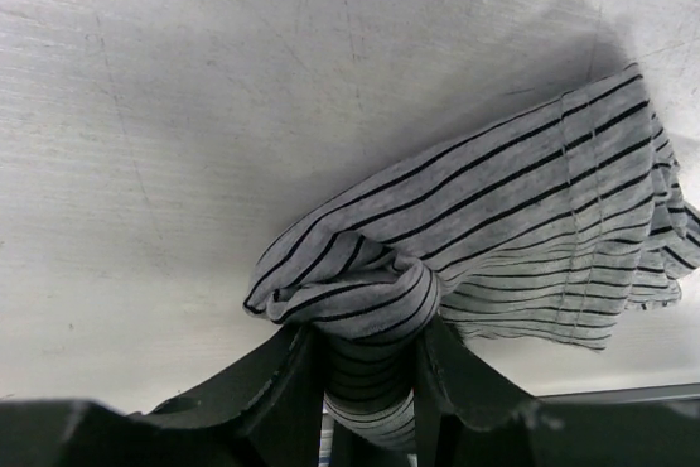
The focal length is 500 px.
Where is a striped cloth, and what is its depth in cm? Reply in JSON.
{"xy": [545, 224], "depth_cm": 11.2}
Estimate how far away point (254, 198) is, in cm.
11.8
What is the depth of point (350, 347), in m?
0.120
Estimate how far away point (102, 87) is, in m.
0.087
